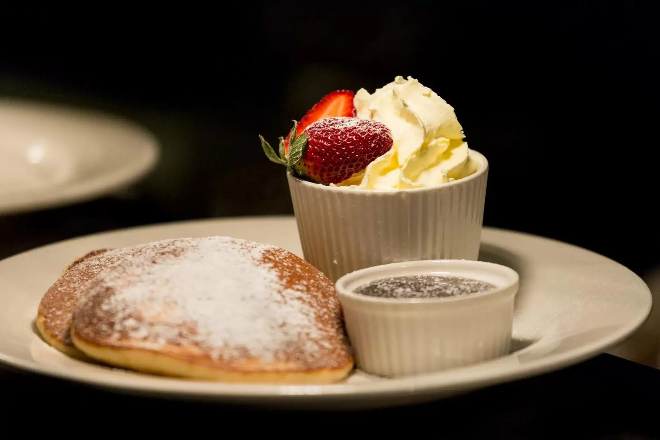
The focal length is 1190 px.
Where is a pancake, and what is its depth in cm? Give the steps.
Position in the image: (214, 314)
Opposite edges: (79, 302), (342, 326)
Size in the image = sqrt((342 - 79)^2 + (326 - 302)^2) = 264 px
Physical size: about 9.2 cm
Distance from the camera = focal length * physical size / size in the image = 1190 * 9.2 / 264 = 41.5 cm
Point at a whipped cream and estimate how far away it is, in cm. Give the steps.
Position in the image: (412, 138)
Opposite edges: (383, 87), (439, 183)
Size in the image = sqrt((439 - 383)^2 + (183 - 87)^2) = 111 px
Physical size: about 4.6 cm
Distance from the camera = focal length * physical size / size in the image = 1190 * 4.6 / 111 = 49.3 cm
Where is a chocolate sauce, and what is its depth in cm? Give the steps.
Position in the image: (423, 287)
Opposite edges: (354, 291), (494, 286)
Size in the image = sqrt((494 - 354)^2 + (291 - 286)^2) = 140 px
Physical size: about 5.0 cm
Distance from the camera = focal length * physical size / size in the image = 1190 * 5.0 / 140 = 42.5 cm
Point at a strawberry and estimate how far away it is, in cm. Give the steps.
Position in the image: (333, 148)
Opposite edges: (269, 159), (391, 138)
Size in the image = sqrt((391 - 269)^2 + (159 - 138)^2) = 124 px
Physical size: about 5.0 cm
Distance from the camera = focal length * physical size / size in the image = 1190 * 5.0 / 124 = 48.0 cm
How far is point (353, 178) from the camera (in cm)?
48.4
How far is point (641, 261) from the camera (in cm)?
59.8
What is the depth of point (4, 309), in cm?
46.6
